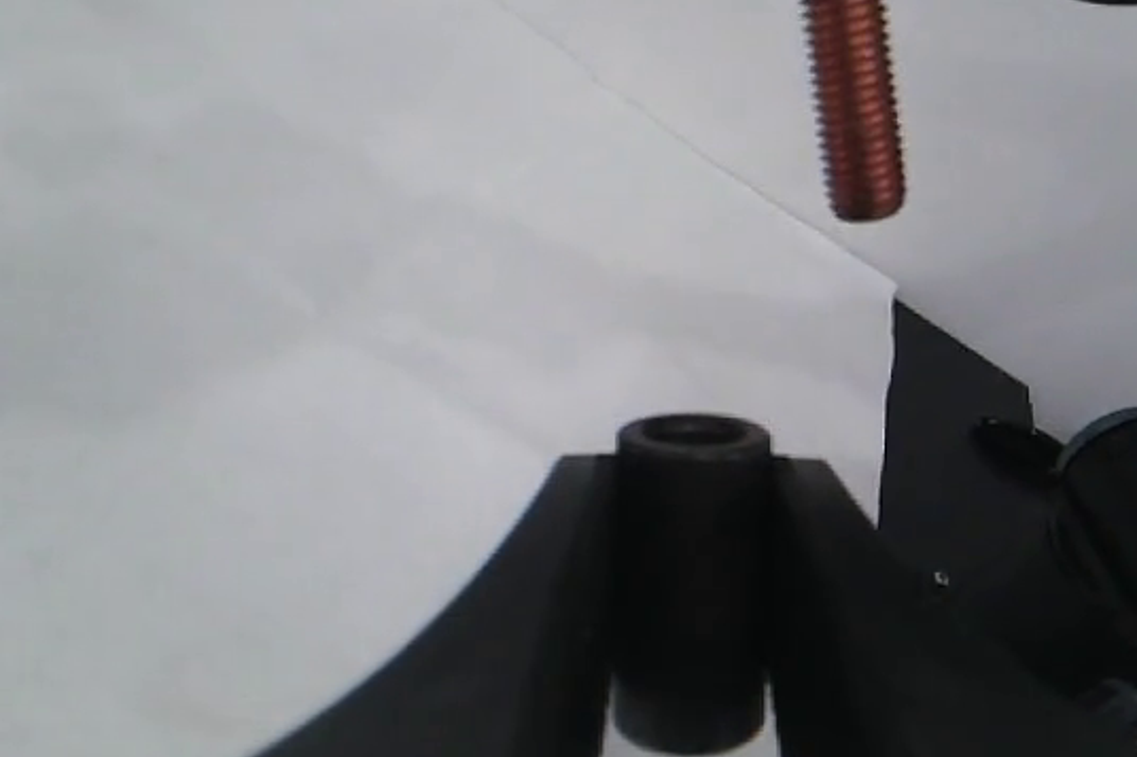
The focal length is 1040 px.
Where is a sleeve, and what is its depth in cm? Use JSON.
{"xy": [690, 577], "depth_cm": 10.6}
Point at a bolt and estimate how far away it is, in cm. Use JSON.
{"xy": [849, 90], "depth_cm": 16.1}
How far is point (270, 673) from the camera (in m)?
0.333
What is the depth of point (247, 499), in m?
0.371
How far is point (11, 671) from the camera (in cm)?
29.5
